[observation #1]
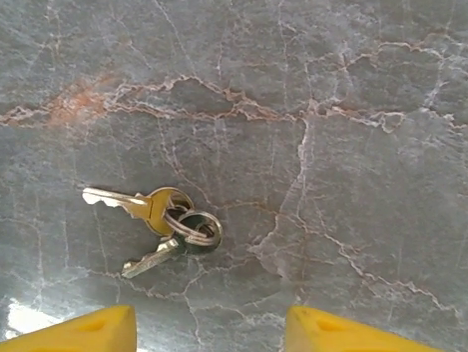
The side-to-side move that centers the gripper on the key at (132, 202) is 2.2 centimeters left.
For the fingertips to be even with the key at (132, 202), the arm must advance 2.4 centimeters.
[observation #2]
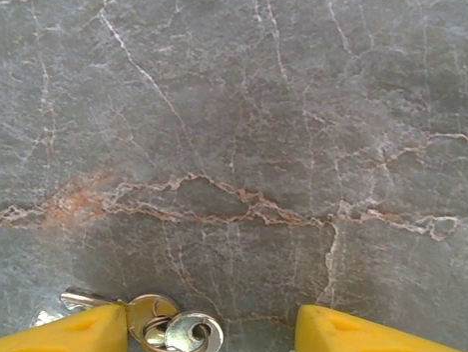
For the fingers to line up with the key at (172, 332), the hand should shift 1.0 centimeters left.
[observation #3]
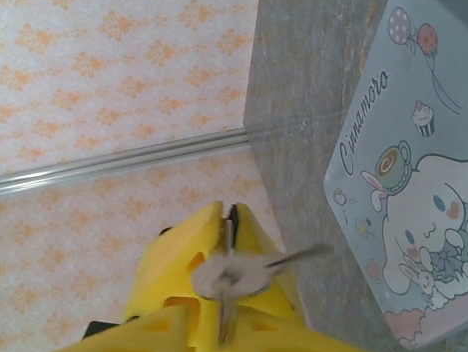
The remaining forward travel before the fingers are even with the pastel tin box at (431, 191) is 9.2 centimeters.
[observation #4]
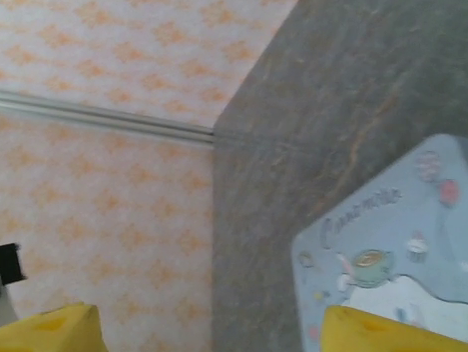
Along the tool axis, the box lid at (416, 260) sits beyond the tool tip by 9.9 centimeters.
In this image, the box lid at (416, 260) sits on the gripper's right.
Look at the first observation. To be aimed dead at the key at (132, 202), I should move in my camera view up.
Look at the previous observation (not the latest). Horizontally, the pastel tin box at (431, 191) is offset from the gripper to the right.
